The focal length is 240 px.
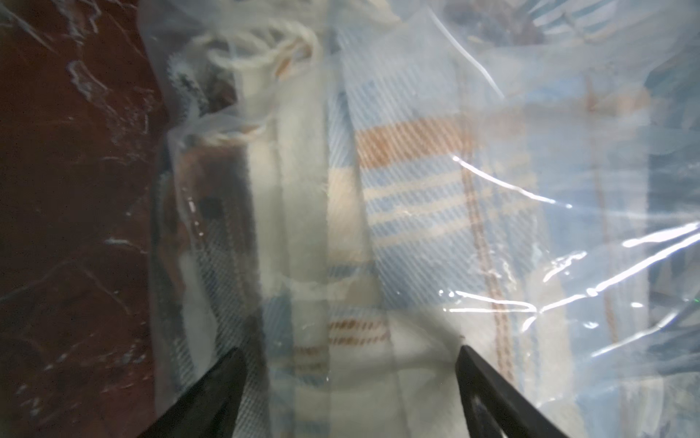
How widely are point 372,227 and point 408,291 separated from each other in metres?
0.028

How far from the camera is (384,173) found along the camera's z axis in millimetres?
88

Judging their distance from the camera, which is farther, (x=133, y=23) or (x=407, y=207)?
(x=133, y=23)

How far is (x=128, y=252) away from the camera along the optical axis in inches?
4.37

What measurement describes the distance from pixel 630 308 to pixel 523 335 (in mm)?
43

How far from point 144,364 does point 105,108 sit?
0.111 meters

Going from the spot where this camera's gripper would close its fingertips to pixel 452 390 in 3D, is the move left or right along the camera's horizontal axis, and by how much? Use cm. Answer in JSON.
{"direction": "right", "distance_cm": 4.2}

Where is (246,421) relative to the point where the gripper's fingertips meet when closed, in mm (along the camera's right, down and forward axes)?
(-39, 21, -3)

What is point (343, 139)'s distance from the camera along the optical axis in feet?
0.282

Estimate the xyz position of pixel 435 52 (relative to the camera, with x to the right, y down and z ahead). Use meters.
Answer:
(0.031, -0.055, 0.087)

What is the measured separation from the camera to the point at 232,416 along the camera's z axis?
86mm

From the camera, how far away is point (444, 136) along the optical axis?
8.6cm

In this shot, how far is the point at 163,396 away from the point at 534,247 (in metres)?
0.165

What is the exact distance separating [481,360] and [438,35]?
0.107m

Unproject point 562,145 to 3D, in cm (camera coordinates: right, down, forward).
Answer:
(7.9, -2.5, 9.0)

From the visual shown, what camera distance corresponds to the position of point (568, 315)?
96 mm

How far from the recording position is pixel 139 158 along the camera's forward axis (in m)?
0.117

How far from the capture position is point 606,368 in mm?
100

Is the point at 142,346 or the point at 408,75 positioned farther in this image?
the point at 142,346

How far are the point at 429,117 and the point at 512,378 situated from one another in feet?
0.341

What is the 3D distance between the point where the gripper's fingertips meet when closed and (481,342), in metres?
0.054

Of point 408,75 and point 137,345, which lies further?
point 137,345

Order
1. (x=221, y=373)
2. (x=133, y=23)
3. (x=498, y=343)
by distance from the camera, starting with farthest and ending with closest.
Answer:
(x=133, y=23), (x=498, y=343), (x=221, y=373)

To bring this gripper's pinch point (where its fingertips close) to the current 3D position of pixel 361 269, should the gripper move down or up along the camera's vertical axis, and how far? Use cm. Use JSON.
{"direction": "up", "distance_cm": 3.1}

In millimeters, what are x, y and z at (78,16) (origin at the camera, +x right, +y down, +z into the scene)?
(-126, -87, 113)

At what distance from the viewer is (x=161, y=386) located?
10.9 cm

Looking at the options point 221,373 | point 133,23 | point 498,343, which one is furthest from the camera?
point 133,23
